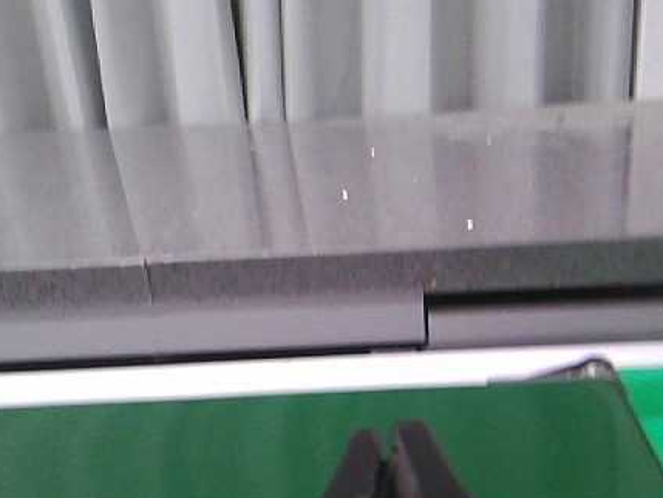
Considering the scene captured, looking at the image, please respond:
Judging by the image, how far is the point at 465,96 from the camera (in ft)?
4.04

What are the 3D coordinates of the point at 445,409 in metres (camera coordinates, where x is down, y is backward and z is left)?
(0.089, -0.417, -0.063)

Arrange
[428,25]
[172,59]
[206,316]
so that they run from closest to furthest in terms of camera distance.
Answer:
[206,316] → [428,25] → [172,59]

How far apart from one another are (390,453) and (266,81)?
1131 mm

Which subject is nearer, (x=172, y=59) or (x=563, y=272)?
(x=563, y=272)

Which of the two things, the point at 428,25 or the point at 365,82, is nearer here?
the point at 428,25

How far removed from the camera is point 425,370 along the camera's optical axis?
1.999 feet

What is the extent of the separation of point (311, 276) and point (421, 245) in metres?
0.09

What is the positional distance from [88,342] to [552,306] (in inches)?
15.47

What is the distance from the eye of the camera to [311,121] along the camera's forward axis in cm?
117.4

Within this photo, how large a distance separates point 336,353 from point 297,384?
5.9 centimetres

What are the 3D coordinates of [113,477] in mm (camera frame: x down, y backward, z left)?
(114, -388, 109)

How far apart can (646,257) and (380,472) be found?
21.37 inches

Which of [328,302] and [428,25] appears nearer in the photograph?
[328,302]

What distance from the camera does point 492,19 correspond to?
1.17 metres

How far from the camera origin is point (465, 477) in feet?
1.18

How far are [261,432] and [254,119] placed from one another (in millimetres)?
866

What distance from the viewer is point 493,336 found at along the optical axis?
637mm

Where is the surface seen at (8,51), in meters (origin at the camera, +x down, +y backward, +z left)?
(-0.304, -1.238, 0.498)

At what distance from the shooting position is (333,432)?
40.6 cm

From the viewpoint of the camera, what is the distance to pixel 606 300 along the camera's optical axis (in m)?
0.62

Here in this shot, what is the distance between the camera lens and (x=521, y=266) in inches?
23.37

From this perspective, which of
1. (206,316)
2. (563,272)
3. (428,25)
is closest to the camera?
(563,272)
